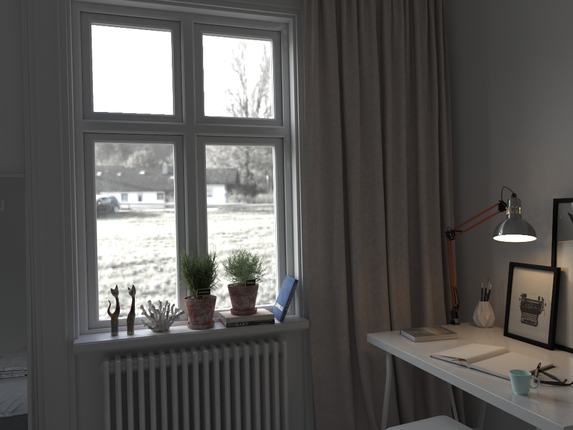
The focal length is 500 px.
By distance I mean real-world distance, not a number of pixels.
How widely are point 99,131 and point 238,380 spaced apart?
132 cm

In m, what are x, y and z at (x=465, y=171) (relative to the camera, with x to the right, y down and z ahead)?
(0.96, -0.23, 2.67)

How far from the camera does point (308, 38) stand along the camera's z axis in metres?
2.46

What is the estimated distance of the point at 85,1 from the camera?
2276 millimetres

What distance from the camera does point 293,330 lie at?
8.16 feet

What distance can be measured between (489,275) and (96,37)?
225 centimetres

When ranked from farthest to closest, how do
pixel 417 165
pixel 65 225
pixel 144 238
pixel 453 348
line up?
pixel 417 165 → pixel 144 238 → pixel 65 225 → pixel 453 348

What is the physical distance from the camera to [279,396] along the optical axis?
2449 mm

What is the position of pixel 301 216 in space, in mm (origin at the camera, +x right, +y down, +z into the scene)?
(78, 16, 2524)

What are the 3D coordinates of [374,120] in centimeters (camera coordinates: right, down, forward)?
(45, -47, 253)

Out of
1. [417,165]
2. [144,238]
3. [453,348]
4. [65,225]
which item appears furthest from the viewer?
[417,165]

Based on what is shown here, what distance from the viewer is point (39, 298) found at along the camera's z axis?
6.98 feet

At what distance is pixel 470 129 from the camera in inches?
103

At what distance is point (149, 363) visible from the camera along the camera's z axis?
2.18 meters

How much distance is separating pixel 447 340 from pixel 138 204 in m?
1.57

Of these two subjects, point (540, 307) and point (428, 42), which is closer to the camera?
point (540, 307)

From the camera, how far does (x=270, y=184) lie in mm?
2617

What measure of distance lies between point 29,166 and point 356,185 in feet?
4.88

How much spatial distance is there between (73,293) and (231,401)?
892 millimetres

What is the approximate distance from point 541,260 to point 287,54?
1.58 meters

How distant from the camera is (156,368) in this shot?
2.23 meters

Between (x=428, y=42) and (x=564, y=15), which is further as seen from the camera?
(x=428, y=42)

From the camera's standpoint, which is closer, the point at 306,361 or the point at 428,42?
the point at 306,361
